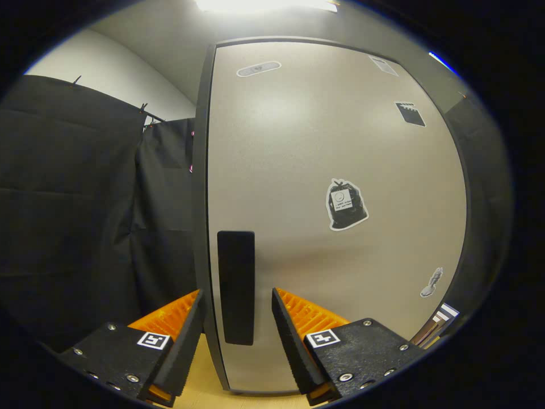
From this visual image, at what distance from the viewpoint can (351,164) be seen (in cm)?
16.6

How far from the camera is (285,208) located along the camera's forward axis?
165mm

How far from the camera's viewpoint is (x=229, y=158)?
0.170m

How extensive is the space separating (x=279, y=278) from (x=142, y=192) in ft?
3.169

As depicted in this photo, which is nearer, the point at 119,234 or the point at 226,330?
the point at 226,330

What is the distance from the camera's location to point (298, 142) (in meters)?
0.170

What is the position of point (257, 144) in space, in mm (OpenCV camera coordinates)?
(-13, -67, 171)

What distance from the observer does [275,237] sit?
0.536 feet

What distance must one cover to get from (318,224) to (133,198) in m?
1.000

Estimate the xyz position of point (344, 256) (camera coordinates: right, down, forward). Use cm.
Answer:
(6.9, 5.4, 16.0)

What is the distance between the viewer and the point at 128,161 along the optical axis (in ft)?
2.553

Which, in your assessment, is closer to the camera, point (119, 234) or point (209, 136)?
point (209, 136)

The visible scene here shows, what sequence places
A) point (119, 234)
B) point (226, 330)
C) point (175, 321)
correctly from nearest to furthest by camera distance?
point (175, 321) → point (226, 330) → point (119, 234)

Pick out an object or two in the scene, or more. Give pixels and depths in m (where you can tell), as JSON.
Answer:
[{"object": "black rubbish bag", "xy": [346, 204], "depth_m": 0.163}, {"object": "black handle", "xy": [237, 287], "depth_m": 0.146}, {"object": "oval pale label", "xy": [258, 69]}, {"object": "dark square sticker", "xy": [410, 113]}, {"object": "bright ceiling light", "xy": [265, 4]}]

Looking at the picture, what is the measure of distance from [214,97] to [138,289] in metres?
1.015

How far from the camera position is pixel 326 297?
0.157 m

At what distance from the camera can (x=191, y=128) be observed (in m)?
0.961

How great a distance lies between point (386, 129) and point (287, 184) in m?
0.143
